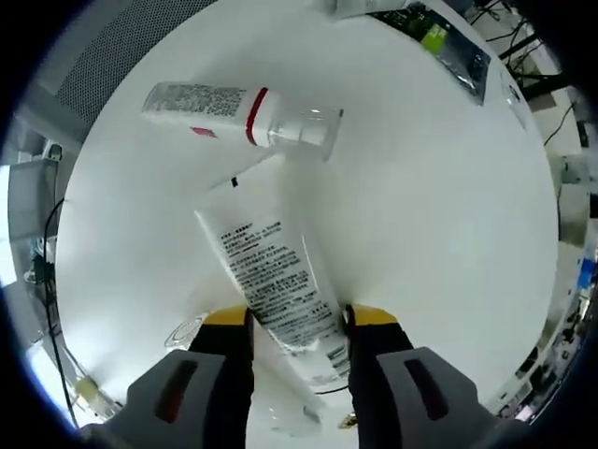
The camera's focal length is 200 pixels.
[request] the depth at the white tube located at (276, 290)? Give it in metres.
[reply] 0.096 metres
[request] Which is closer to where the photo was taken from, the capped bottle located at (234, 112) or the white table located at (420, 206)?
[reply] The capped bottle
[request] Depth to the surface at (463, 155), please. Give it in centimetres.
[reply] 10.8 centimetres
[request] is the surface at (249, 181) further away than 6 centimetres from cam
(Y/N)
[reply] Y
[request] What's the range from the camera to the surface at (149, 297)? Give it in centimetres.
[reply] 12.4 centimetres
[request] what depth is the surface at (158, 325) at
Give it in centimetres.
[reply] 12.7 centimetres
